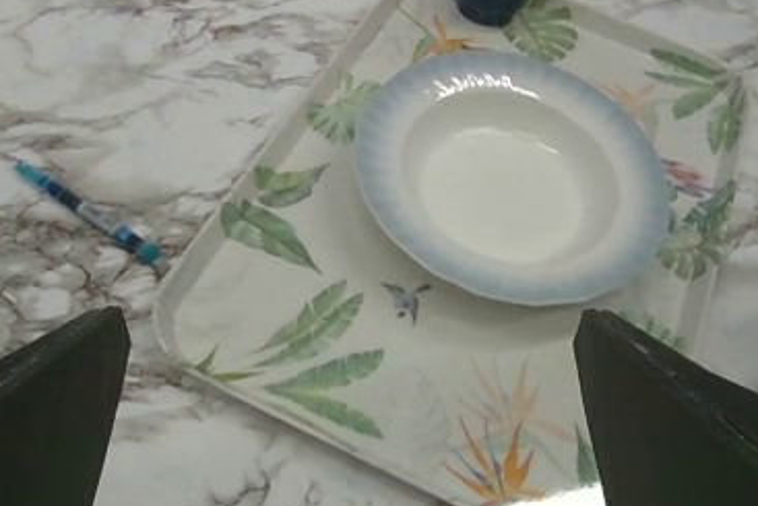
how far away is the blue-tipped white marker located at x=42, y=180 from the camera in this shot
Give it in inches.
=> The blue-tipped white marker located at x=42, y=180 sits about 20.4 inches away.
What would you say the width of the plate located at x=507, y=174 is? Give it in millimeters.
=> Looks like 205 millimeters.
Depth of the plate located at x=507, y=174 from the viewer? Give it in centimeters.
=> Roughly 55.8 centimeters.
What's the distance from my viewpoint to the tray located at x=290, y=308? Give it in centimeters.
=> 48.9 centimeters.
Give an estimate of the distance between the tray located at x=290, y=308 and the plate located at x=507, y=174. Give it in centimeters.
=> About 17.9 centimeters apart.
